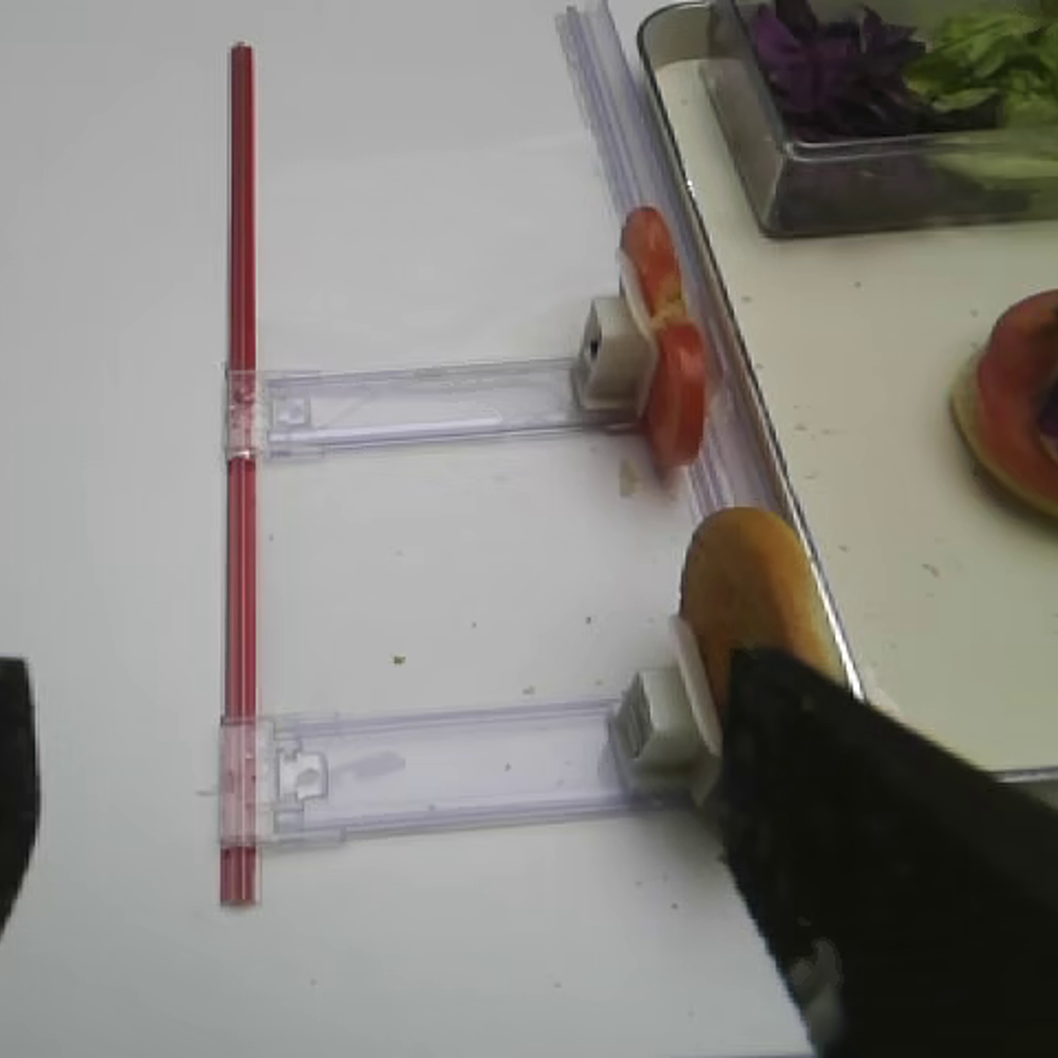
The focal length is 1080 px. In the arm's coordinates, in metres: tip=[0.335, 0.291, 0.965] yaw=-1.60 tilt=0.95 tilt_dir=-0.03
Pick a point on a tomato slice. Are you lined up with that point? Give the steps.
Tomato slice: at (675, 406)
Spot straight below the gripper: (369, 1002)
Error right in the image ≈ 0.098 m
Error up in the image ≈ 0.164 m
Image right, in the arm's axes = (cos(yaw), sin(yaw)) = (cos(-1.60), sin(-1.60)) = (-0.029, -1.000)
Image up, in the arm's axes = (-sin(yaw), cos(yaw)) = (1.000, -0.029)
Move = error right · image right + error up · image up = 0.098 · (-0.029, -1.000) + 0.164 · (1.000, -0.029) = (0.161, -0.103) m
Target = tip + move = (0.335, 0.291) + (0.161, -0.103) = (0.496, 0.188) m
Length of the move = √(0.161² + (-0.103)²) = 0.191 m
Lined up (within 0.02 m)? 0.191 ≥ 0.02, so no
